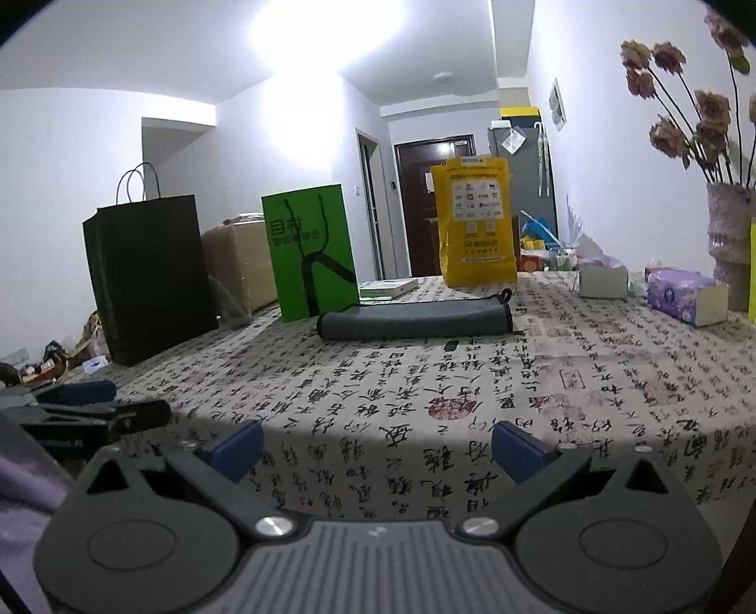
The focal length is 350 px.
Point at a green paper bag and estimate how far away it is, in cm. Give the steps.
Pixel: (305, 222)
Edge pixels: (272, 259), (350, 246)
Apparent span = sqrt((350 - 272)^2 + (259 - 246)^2) = 79 px
Real span: about 16.6 cm
Distance = focal length * real span / apparent span = 350 * 16.6 / 79 = 73.5 cm
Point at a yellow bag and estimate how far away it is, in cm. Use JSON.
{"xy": [476, 254], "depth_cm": 78.6}
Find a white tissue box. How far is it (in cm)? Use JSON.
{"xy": [599, 282], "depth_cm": 57.0}
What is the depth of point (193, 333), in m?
0.70
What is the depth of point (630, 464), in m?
0.07
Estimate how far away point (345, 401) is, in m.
0.35
